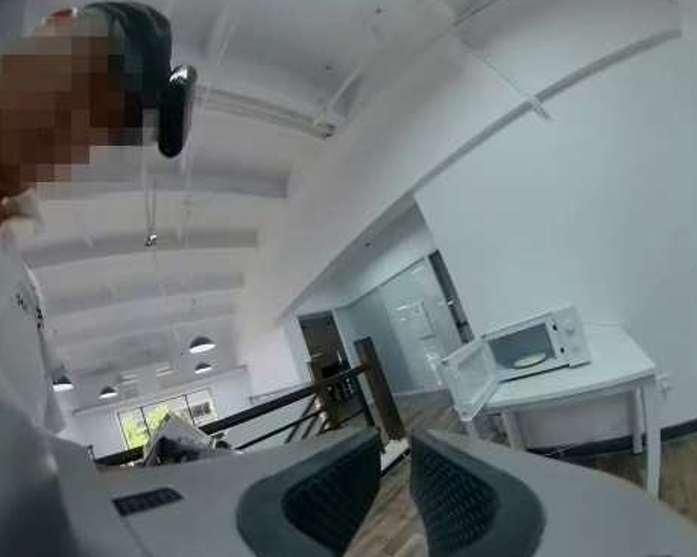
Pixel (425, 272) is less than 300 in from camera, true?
Yes.

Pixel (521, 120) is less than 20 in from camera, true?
No.

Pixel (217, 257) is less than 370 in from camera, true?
Yes.

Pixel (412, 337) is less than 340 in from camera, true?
Yes.

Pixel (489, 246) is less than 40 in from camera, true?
No.

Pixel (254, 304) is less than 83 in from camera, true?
No.

